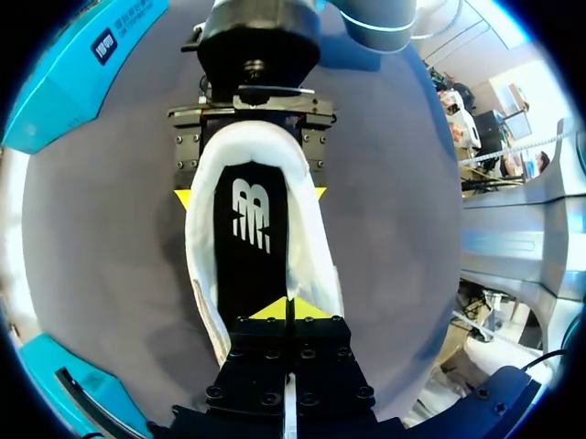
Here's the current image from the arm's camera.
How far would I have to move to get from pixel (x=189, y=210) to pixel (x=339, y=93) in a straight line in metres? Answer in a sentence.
It comes to 0.239 m.
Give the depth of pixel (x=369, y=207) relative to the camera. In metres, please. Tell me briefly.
About 0.218 m.
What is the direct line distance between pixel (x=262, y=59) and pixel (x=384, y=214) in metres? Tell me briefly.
Best guess: 0.213 m.
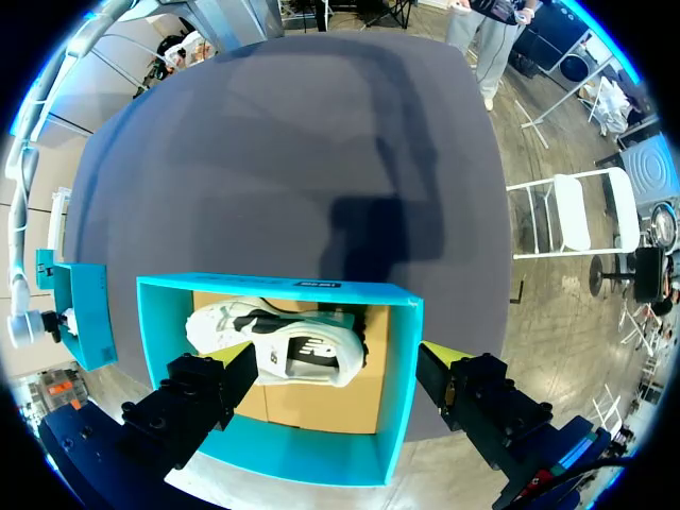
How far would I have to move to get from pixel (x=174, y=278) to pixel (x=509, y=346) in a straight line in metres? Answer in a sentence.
It comes to 1.631 m.
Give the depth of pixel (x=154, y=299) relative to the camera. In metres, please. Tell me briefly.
About 0.256 m.
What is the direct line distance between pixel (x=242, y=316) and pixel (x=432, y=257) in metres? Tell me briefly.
Best guess: 0.304 m.
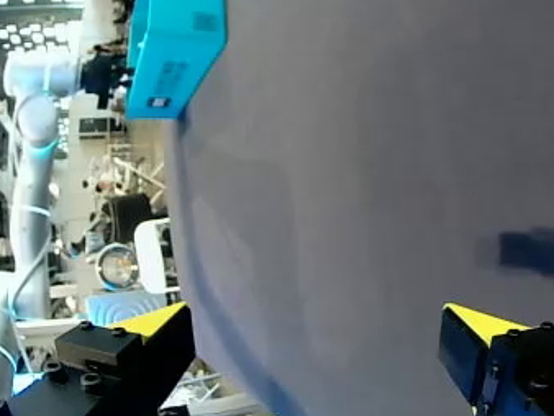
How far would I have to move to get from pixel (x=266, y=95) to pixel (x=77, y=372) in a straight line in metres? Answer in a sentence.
It comes to 0.408 m.
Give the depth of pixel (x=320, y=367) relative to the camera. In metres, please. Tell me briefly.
About 0.379 m.
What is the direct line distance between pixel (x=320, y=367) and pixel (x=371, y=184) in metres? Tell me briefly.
Best guess: 0.234 m.
